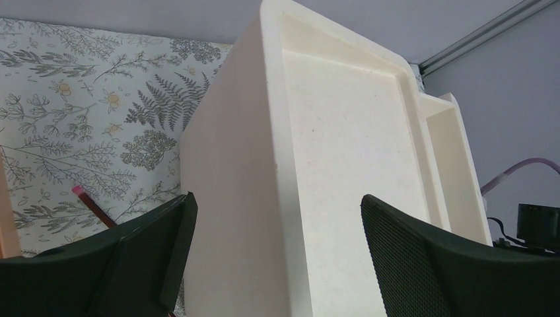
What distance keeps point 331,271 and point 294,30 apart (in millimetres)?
176

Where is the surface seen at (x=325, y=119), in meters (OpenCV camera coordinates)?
(0.036, -0.034, 0.231)

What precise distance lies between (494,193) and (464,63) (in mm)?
319

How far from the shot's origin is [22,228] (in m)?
0.322

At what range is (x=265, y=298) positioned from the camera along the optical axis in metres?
0.167

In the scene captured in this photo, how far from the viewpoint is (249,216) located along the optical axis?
18.8cm

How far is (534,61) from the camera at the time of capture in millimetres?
567

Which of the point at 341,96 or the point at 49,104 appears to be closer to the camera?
the point at 341,96

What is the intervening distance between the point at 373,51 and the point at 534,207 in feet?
1.168

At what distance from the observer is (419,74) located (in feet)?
2.372

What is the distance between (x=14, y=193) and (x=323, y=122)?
0.364 m

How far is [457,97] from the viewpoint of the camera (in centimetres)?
70.5

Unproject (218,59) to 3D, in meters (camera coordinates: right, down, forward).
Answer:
(-0.107, -0.173, 0.482)

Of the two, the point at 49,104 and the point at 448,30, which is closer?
the point at 49,104

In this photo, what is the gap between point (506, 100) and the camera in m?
0.617

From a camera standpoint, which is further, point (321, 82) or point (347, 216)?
point (321, 82)

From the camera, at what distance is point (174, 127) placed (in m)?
0.423
